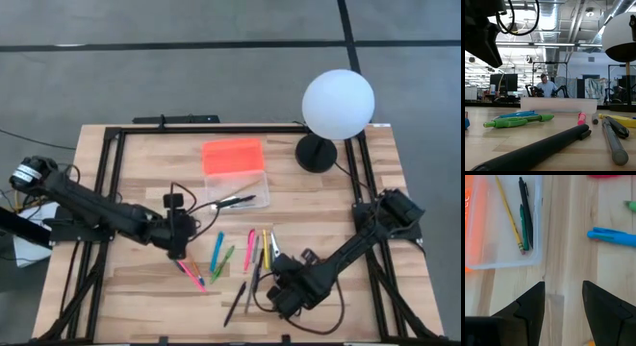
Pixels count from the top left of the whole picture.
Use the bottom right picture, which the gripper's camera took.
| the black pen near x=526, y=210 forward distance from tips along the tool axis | 185 millimetres |
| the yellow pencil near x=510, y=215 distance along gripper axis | 200 millimetres |
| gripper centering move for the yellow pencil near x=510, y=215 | left by 85 millimetres, up by 40 millimetres |
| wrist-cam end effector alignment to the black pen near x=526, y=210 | left by 54 millimetres, up by 49 millimetres |
